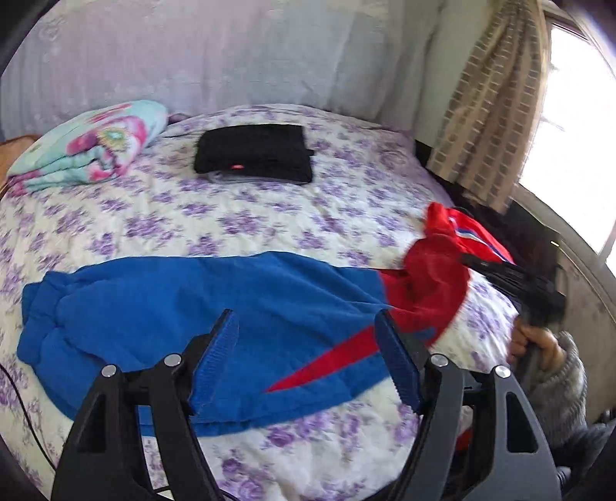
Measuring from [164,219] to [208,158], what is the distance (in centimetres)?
17.9

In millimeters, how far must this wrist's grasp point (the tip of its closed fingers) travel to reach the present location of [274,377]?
86

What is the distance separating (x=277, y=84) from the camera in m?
0.67

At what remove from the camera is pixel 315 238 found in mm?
378

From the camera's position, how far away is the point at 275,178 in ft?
1.73

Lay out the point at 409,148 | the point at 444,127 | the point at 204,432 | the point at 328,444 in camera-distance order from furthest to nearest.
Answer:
the point at 409,148, the point at 444,127, the point at 328,444, the point at 204,432

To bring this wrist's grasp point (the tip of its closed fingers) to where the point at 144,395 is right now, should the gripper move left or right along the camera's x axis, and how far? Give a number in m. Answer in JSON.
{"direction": "left", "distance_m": 0.054}

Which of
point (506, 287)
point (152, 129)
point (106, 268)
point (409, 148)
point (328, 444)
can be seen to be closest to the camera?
point (328, 444)

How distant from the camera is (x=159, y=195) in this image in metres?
0.37

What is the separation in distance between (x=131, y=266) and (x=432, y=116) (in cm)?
117.4

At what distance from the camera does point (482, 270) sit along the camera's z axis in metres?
0.27

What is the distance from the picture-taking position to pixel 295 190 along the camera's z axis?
1.671 feet

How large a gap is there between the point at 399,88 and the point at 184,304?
1123 millimetres

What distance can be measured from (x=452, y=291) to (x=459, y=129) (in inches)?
26.06

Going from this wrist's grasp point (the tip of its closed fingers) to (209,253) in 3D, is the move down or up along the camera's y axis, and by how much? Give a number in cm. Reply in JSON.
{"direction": "up", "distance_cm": 3.5}

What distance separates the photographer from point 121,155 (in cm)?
35.7

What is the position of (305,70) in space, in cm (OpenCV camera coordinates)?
(-0.2, -64.3, 65.2)

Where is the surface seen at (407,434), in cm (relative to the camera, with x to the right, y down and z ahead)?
(9.7, 17.1, 16.1)

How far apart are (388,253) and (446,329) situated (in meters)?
0.17

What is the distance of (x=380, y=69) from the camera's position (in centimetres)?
71.7

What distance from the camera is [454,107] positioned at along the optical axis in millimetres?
609

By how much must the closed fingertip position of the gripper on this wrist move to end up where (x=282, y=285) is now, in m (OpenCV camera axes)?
(-0.024, -0.002, 0.112)

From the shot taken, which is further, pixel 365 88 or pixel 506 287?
pixel 365 88

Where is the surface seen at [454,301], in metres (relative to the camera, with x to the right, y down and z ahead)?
(0.206, 0.066, 0.276)

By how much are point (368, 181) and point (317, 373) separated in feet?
2.09

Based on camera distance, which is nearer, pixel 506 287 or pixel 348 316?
pixel 348 316

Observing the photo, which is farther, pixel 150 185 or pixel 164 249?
pixel 150 185
